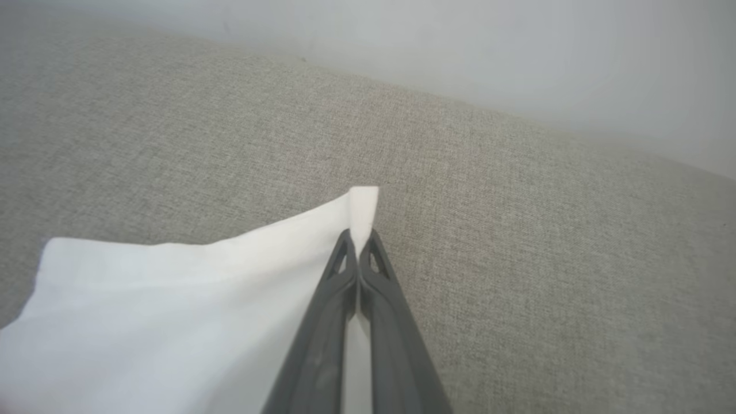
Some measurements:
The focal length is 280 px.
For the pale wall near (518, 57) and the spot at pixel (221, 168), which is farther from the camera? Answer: Comparing the pale wall near (518, 57) with the spot at pixel (221, 168), the object at greater depth is the pale wall near (518, 57).
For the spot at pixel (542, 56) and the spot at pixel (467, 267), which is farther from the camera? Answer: Comparing the spot at pixel (542, 56) with the spot at pixel (467, 267), the object at greater depth is the spot at pixel (542, 56).
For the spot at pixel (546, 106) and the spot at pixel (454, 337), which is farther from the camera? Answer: Comparing the spot at pixel (546, 106) with the spot at pixel (454, 337), the object at greater depth is the spot at pixel (546, 106).
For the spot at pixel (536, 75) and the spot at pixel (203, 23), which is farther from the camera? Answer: Comparing the spot at pixel (536, 75) with the spot at pixel (203, 23), the object at greater depth is the spot at pixel (203, 23).
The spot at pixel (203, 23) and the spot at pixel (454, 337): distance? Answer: The actual distance between the spot at pixel (203, 23) and the spot at pixel (454, 337) is close to 42.6 cm.
